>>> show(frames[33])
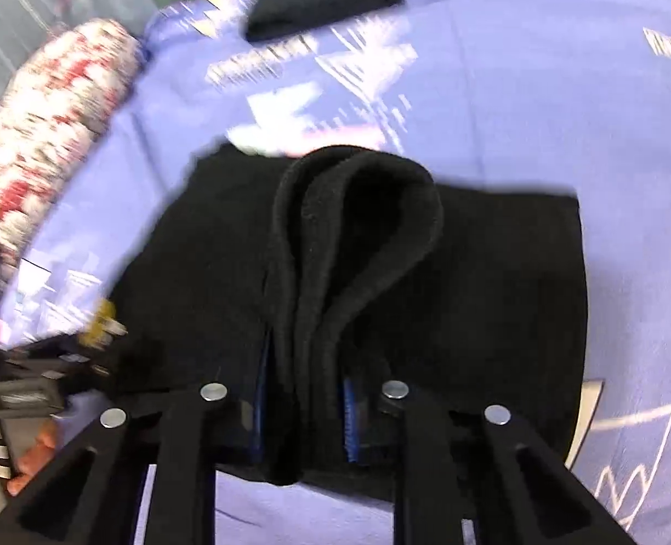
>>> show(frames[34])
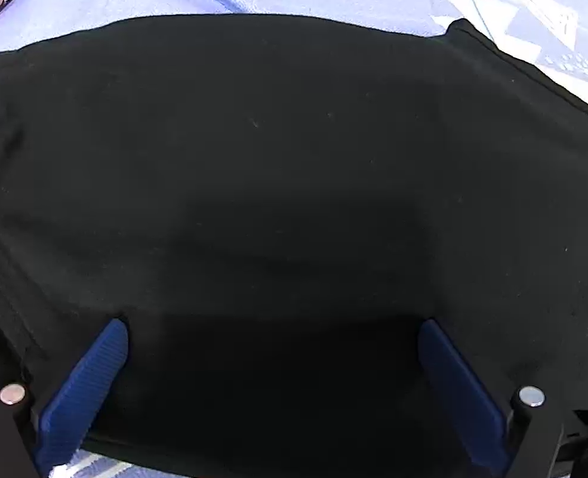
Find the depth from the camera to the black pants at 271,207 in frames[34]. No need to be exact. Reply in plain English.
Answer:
The distance between the camera and the black pants at 271,207 in frames[34] comes out to 129 millimetres.
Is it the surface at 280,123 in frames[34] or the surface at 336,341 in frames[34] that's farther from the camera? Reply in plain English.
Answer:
Of the surface at 280,123 in frames[34] and the surface at 336,341 in frames[34], the one sitting further away is the surface at 280,123 in frames[34].
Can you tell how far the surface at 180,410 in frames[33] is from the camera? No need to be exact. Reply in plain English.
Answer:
The image puts the surface at 180,410 in frames[33] at a depth of 68 millimetres.
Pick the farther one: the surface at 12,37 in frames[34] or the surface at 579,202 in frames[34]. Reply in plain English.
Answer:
Comparing the surface at 12,37 in frames[34] with the surface at 579,202 in frames[34], the object at greater depth is the surface at 12,37 in frames[34].
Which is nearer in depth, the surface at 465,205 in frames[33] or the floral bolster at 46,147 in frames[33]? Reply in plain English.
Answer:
In the comparison between the surface at 465,205 in frames[33] and the floral bolster at 46,147 in frames[33], the closer to the camera is the surface at 465,205 in frames[33].
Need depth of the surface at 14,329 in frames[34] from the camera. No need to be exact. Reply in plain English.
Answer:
The depth of the surface at 14,329 in frames[34] is 102 millimetres.
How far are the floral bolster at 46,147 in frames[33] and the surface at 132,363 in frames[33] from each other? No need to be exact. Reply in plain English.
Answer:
Measured in 3D, the distance from the floral bolster at 46,147 in frames[33] to the surface at 132,363 in frames[33] is 510 millimetres.
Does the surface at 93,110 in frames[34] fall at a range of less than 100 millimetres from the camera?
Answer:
No
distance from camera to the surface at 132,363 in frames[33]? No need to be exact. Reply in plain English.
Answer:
The estimated depth of the surface at 132,363 in frames[33] from the camera is 164 millimetres.
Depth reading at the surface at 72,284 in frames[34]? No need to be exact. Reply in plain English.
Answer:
The z-distance from the camera to the surface at 72,284 in frames[34] is 113 millimetres.
